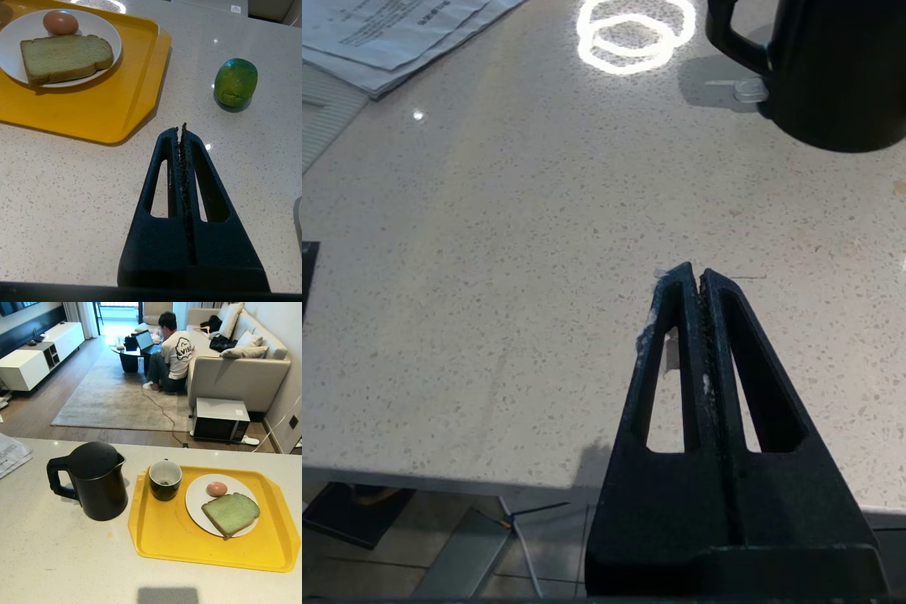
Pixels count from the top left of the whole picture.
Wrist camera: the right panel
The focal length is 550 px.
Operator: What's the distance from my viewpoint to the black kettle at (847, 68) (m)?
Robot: That's 0.367 m.
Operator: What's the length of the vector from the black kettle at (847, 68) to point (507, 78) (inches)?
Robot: Just about 11.8 in.
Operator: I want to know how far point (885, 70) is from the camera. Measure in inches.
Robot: Maybe 14.2 in.
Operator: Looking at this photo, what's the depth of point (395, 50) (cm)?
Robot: It's 52.8 cm away.
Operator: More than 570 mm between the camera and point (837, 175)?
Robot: No
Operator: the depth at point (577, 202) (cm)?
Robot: Estimated at 41.3 cm.
